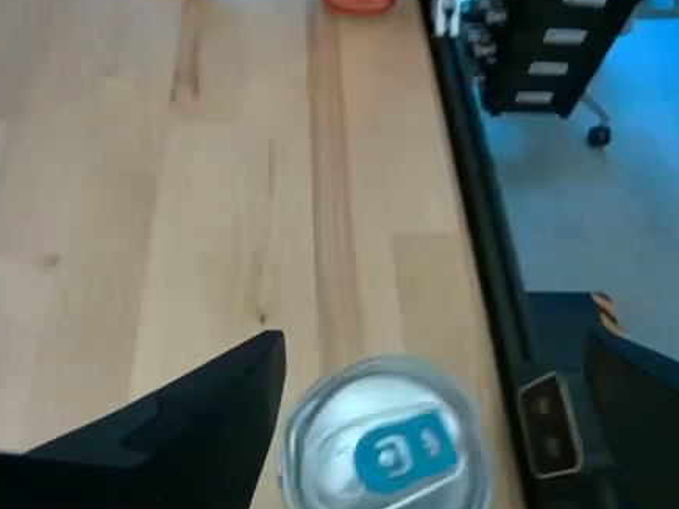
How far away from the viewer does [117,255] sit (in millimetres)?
297

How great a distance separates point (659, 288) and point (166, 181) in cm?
130.7

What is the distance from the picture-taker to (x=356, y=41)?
1.314 feet

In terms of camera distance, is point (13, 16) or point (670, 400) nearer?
point (670, 400)

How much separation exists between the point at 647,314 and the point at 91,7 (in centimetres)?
128.3

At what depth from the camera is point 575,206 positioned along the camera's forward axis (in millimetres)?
1340

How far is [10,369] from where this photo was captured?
10.36 inches

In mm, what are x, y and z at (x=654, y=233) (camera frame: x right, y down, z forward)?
(869, -59, 1312)

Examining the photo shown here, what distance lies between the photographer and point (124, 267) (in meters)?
0.293

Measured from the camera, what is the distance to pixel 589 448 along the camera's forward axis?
0.650ft

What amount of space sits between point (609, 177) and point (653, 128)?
0.955 ft

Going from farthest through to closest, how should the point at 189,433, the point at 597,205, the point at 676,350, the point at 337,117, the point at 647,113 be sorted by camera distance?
the point at 647,113
the point at 597,205
the point at 676,350
the point at 337,117
the point at 189,433

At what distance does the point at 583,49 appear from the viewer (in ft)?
1.740

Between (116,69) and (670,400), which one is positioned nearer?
(670,400)

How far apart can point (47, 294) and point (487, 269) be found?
0.809 ft

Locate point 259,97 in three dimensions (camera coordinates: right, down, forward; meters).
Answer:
(-0.055, -0.110, 0.364)

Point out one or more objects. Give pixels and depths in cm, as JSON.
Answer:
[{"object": "slim silver-and-blue can", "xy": [381, 448], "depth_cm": 12.2}]

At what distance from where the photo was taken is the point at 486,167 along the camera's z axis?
0.339m
